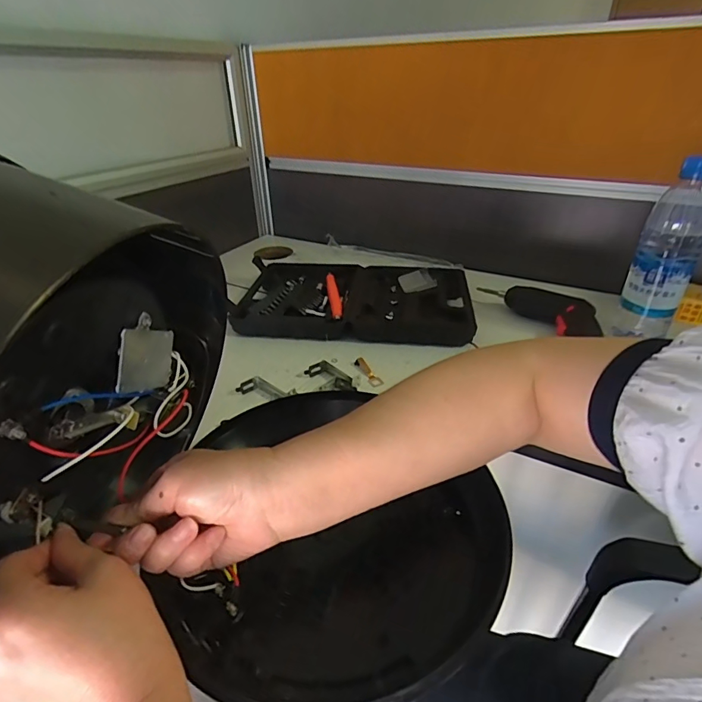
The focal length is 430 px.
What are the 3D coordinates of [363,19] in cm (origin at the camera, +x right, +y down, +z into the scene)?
(2.0, -52.2, 68.1)

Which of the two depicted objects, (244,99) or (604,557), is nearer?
(604,557)

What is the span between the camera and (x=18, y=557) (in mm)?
224

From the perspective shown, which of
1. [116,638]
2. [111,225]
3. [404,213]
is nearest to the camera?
[116,638]

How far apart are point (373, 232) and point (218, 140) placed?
1.234 ft

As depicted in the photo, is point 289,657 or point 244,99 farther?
point 244,99

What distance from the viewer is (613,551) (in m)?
0.479

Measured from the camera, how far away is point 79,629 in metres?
0.198

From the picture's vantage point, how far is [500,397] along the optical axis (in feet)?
0.962

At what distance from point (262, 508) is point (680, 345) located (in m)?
0.252

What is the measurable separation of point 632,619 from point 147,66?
47.87 inches

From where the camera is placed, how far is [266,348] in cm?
57.7

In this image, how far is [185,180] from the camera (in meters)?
0.767

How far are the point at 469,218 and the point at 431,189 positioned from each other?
0.284 feet

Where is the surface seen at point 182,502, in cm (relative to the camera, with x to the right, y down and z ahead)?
(-9.5, 8.5, 24.3)

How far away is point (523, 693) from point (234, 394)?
1.426ft

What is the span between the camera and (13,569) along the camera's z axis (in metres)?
0.215

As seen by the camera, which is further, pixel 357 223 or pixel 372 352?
pixel 357 223

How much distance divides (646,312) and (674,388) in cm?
38.0

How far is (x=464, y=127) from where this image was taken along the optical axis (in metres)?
0.591

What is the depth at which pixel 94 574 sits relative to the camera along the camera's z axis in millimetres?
224

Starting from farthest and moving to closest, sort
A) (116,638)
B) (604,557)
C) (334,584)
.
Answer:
(604,557), (334,584), (116,638)

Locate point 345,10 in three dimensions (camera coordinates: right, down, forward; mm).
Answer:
(-8, -553, 703)
